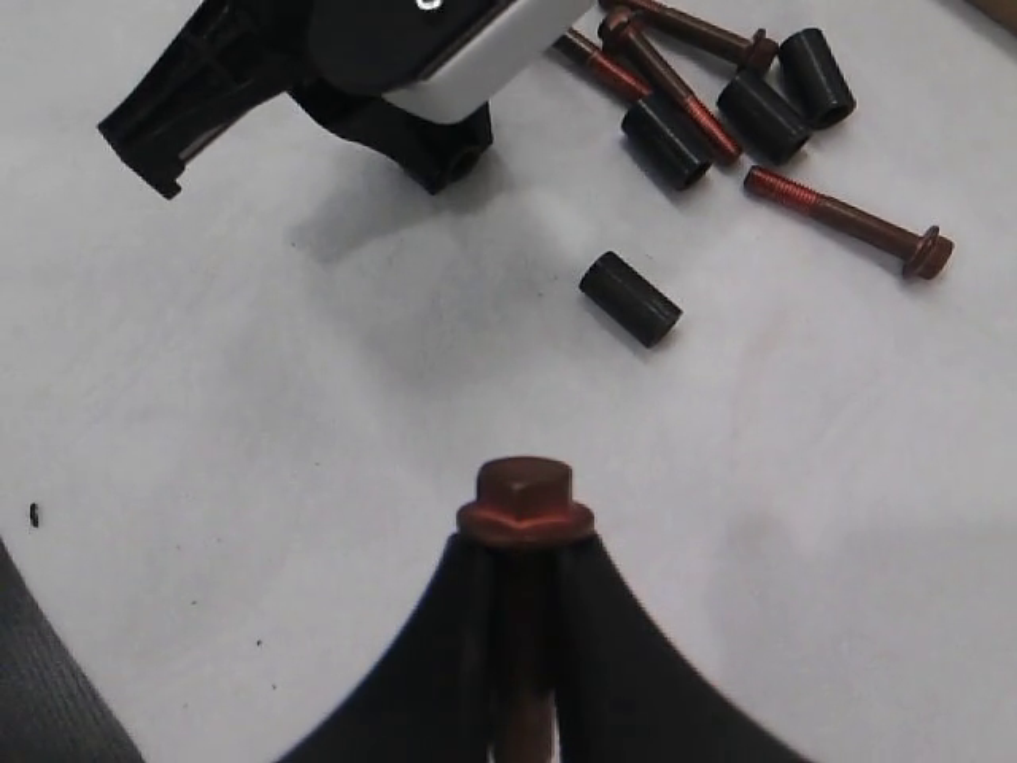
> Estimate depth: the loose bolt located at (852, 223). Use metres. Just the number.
0.279
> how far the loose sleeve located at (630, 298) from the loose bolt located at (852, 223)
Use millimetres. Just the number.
86
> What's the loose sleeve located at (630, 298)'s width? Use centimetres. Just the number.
1.7
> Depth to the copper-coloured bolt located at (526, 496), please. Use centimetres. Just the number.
10.3
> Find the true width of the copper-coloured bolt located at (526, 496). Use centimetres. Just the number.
1.6
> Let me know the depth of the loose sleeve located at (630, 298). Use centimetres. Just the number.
26.4
